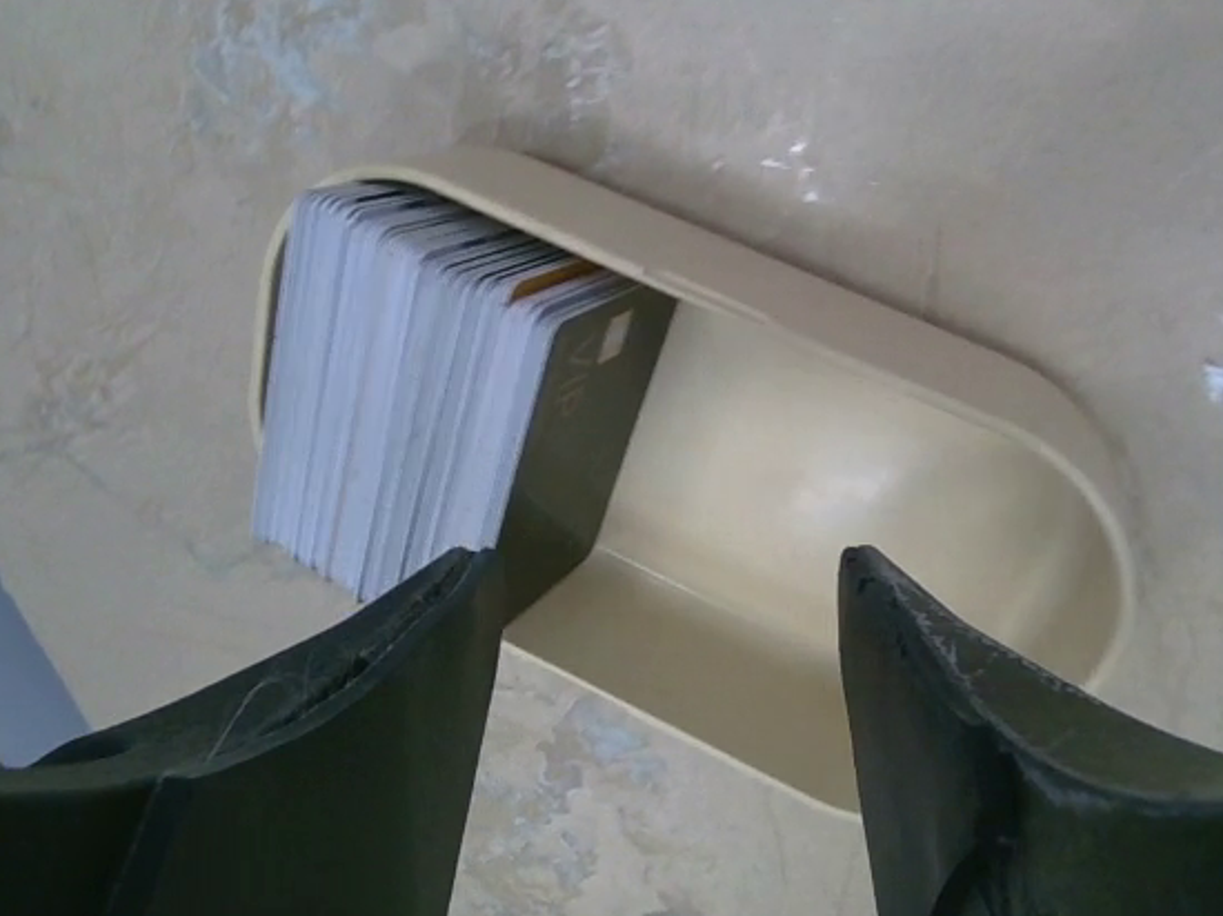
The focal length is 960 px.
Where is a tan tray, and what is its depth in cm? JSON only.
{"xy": [843, 430], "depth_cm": 22.1}
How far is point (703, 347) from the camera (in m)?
0.223
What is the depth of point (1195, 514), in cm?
20.3
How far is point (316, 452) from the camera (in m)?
0.195
